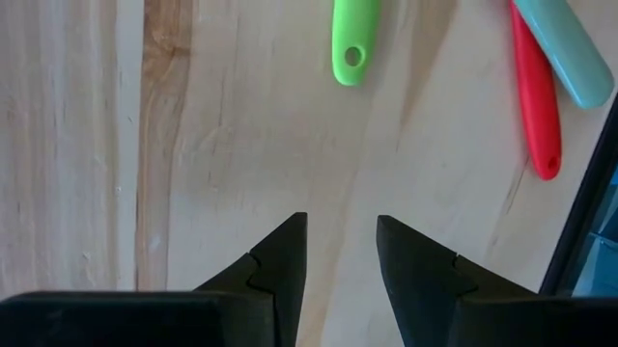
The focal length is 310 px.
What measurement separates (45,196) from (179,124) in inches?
2.08

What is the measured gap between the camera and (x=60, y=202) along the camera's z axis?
11.1 centimetres

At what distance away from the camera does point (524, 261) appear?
0.183 meters

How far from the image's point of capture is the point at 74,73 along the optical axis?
0.334 ft

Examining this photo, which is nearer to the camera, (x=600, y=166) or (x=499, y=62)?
(x=499, y=62)

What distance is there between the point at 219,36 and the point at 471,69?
0.108 meters

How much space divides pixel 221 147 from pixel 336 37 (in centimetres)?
6.0

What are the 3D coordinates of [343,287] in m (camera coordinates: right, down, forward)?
(0.016, 0.055, 0.154)

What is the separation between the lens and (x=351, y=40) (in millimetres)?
114

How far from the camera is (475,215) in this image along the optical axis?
16.3cm

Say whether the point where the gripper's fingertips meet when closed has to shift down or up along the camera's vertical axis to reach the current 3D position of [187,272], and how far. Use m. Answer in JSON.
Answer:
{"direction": "down", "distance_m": 0.022}

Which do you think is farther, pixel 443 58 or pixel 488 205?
pixel 488 205

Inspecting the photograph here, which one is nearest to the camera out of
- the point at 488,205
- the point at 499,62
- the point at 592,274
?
the point at 499,62

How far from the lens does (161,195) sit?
0.393 ft

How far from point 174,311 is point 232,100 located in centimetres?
9.4

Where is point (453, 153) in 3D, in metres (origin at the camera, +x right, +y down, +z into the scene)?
(0.068, -0.011, 0.149)

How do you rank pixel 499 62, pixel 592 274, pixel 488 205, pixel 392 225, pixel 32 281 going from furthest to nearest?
pixel 592 274, pixel 488 205, pixel 499 62, pixel 32 281, pixel 392 225

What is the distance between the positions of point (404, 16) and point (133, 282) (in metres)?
0.154

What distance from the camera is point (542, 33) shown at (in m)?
0.127

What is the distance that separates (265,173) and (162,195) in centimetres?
4.0

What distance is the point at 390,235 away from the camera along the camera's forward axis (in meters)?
0.087

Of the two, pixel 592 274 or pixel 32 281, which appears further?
pixel 592 274

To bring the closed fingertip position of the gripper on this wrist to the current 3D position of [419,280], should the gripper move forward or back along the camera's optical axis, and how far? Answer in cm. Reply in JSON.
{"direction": "back", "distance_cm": 3.9}

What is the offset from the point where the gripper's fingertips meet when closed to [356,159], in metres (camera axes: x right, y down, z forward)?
(0.010, -0.026, 0.027)

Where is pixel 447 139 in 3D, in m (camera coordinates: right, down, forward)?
(0.064, -0.017, 0.145)

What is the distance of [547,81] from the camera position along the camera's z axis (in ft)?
0.463

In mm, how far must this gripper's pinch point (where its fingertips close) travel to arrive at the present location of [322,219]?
32
